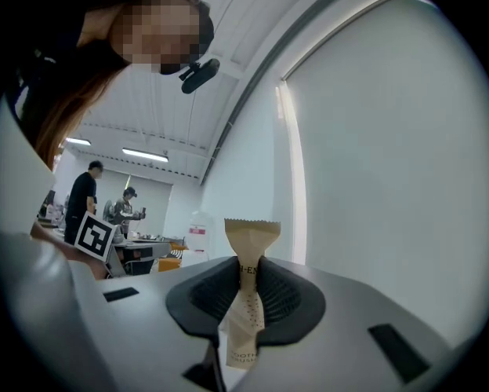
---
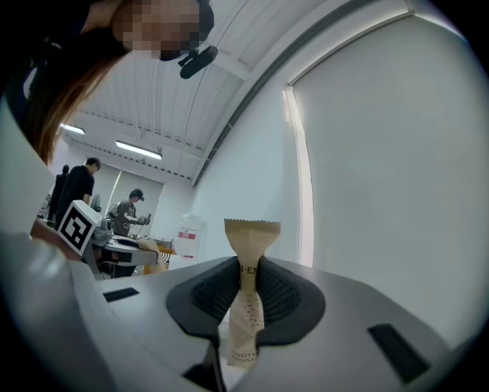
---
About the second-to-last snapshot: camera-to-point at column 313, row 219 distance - 445 mm
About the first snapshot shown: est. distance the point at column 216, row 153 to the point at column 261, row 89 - 1827 mm
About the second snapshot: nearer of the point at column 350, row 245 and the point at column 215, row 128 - The point at column 350, row 245
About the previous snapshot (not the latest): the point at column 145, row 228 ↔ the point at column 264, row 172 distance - 4925 mm
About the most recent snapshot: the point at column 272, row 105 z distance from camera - 763 mm
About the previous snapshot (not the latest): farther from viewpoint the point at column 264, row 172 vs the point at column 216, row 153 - The point at column 216, row 153
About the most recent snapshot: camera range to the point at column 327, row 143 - 469 mm
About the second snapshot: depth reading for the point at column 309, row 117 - 615 mm
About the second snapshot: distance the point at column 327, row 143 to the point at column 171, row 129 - 2777 mm
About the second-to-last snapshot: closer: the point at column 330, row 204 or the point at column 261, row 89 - The point at column 330, row 204
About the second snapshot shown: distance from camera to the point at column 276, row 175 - 498 mm
